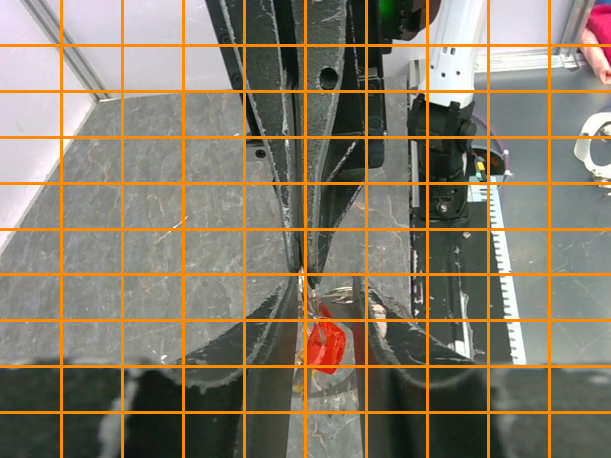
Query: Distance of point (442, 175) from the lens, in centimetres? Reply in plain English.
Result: Point (442, 175) sits about 61.2 cm away.
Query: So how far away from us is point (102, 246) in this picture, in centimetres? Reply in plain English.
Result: Roughly 70.5 cm.
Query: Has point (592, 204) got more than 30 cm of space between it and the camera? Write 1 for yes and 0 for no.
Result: 1
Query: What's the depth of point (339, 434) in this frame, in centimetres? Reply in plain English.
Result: 46.7 cm or so.
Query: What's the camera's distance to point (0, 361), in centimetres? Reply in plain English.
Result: I'd say 61.5 cm.
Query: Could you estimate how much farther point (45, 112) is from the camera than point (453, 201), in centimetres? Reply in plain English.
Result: It's 27.1 cm deeper.
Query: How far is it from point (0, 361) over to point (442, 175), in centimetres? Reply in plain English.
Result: Roughly 70.2 cm.
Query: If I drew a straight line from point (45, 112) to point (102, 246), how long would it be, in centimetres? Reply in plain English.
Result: Roughly 37.0 cm.
